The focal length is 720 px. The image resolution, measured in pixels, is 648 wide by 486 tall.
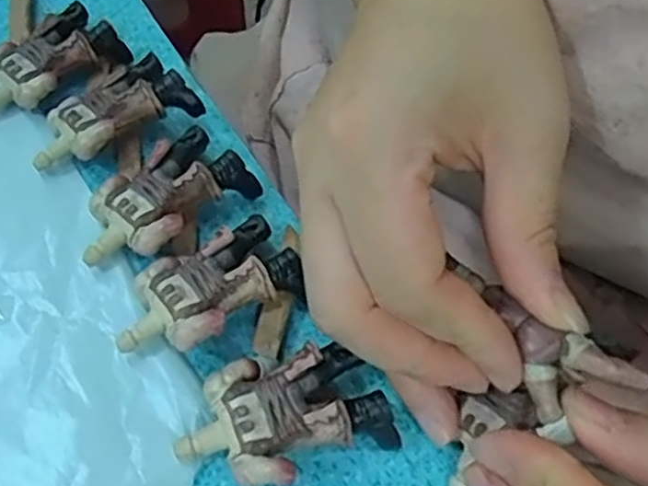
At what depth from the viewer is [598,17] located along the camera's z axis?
194 millimetres

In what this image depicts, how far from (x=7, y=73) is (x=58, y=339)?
104 mm

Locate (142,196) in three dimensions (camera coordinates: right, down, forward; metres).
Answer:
(-0.061, -0.016, 0.232)

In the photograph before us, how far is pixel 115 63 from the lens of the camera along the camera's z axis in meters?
0.27

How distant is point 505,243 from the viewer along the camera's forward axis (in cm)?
19.4

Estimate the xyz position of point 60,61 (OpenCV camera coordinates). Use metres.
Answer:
(-0.100, -0.069, 0.256)

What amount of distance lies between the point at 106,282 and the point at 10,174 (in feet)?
0.19

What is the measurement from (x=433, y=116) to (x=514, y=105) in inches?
0.96

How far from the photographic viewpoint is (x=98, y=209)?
0.23m

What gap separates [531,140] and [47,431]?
0.516 feet

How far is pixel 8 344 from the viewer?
0.715 feet

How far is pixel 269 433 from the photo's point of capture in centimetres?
20.5

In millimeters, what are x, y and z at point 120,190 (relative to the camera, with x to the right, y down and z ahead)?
(-69, -18, 234)

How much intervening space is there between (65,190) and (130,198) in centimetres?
3.3

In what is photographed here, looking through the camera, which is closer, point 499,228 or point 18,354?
point 499,228

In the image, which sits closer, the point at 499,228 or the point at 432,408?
the point at 499,228

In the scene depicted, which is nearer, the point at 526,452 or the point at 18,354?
the point at 526,452

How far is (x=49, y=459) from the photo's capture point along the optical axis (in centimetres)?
20.3

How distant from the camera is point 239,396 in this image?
8.21 inches

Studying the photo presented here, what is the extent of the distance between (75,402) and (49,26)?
146mm

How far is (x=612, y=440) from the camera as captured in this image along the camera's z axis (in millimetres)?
193
